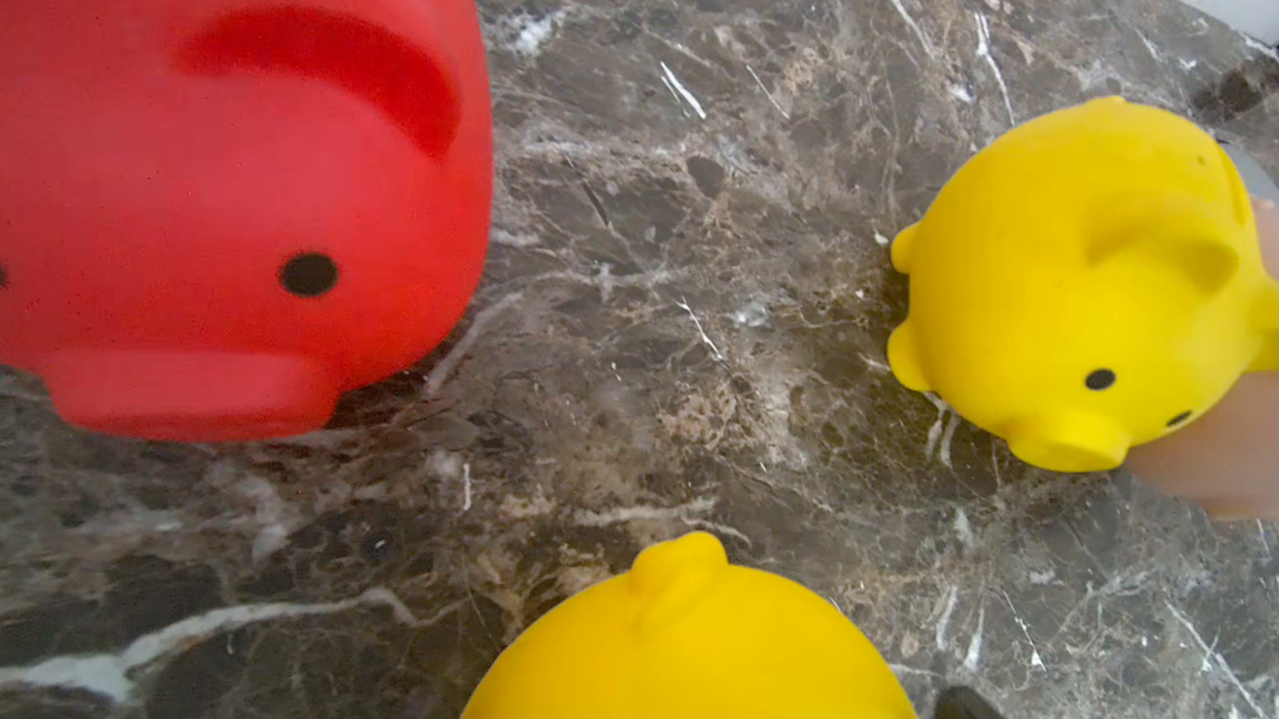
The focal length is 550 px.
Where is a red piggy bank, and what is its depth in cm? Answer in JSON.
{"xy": [200, 110], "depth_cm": 6.8}
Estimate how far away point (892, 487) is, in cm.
21.8
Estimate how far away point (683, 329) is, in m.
0.198
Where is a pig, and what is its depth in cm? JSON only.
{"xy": [1099, 304], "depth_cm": 15.4}
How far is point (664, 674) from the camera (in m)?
0.086
